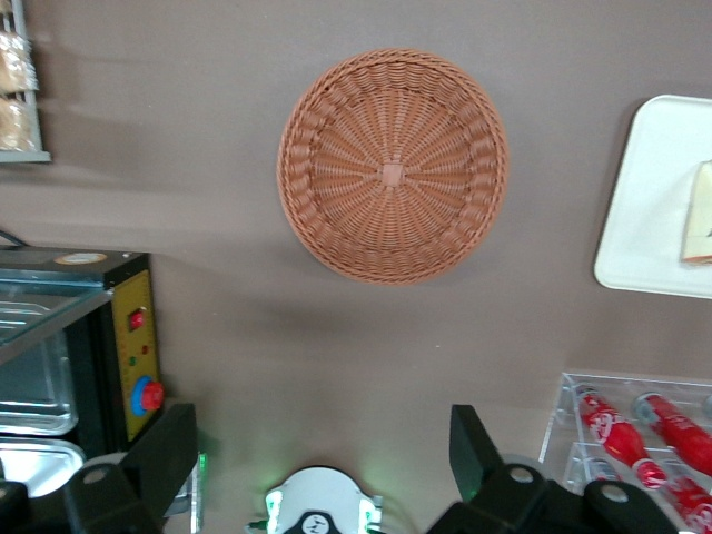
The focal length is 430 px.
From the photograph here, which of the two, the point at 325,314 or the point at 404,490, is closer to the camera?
the point at 325,314

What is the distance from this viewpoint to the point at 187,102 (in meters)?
0.583

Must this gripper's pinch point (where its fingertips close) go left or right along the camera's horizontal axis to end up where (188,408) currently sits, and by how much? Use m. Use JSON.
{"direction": "left", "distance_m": 0.045}

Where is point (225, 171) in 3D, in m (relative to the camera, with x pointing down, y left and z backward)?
(-0.143, 0.189, -0.608)

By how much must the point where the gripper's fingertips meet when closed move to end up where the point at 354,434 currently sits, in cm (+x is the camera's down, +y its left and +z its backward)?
(22.0, -0.4, -56.2)

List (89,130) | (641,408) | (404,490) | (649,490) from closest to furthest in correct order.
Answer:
(649,490) < (89,130) < (641,408) < (404,490)

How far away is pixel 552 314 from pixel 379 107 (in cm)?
39.8

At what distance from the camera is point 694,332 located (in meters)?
0.657

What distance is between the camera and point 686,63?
0.553m

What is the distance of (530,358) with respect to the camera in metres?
0.677

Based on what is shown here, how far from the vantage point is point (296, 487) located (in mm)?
705

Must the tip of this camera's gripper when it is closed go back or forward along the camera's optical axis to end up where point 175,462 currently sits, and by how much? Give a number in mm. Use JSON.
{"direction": "back", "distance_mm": 32}

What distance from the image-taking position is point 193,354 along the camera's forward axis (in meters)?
0.692

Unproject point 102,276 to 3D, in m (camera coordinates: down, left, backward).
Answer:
(0.004, 0.316, -0.530)

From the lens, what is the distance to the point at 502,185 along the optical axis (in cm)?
54.9

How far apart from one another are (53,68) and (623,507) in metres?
0.745

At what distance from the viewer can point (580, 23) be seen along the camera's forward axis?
0.543 m

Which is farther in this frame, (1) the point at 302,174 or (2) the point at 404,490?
(2) the point at 404,490

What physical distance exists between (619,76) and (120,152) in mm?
683

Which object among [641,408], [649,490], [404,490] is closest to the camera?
[649,490]

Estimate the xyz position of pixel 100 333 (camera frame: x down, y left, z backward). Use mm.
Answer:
(76, 327, -543)

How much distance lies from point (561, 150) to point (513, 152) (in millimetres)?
65

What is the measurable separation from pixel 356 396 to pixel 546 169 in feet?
1.471

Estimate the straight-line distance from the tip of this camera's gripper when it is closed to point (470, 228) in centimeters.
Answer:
46.0

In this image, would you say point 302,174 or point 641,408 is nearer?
point 302,174

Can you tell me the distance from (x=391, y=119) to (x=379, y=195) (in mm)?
100

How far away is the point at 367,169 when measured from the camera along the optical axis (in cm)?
58.8
